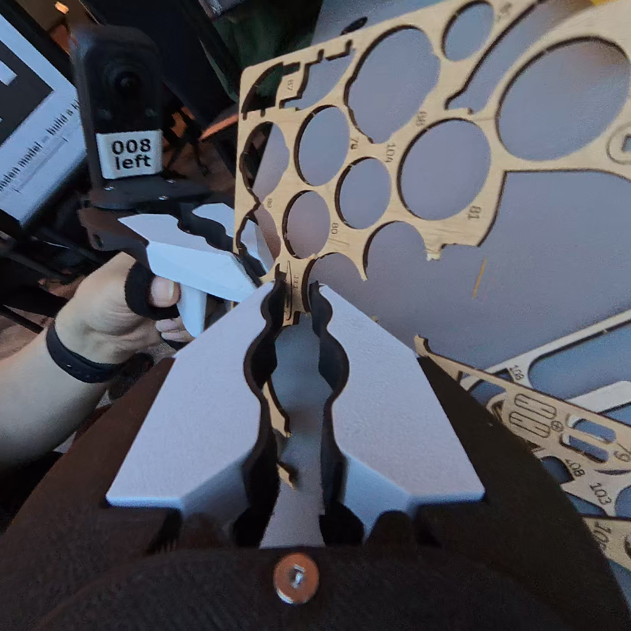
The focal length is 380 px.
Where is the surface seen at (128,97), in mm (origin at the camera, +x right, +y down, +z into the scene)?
(-108, -125, 212)

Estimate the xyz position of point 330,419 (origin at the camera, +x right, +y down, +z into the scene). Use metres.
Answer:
(0.003, 0.021, 0.078)

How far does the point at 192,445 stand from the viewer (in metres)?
0.07

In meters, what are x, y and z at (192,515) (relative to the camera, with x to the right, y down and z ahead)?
(-0.020, 0.033, 0.061)

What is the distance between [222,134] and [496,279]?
859mm

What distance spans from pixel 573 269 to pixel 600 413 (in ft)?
0.19

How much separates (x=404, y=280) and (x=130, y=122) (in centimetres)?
18.7

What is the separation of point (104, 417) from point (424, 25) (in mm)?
116

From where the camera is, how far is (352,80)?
0.11m

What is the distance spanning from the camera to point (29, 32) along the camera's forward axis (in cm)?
46.5

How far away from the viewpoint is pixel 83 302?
0.836ft

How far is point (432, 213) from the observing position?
20.4 centimetres

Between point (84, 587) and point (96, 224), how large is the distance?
181mm

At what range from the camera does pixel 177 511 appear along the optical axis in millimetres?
62

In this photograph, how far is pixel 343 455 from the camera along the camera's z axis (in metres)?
0.07

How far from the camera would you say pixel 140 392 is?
0.08 metres

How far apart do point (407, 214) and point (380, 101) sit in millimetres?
245

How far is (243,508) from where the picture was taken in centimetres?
7.4
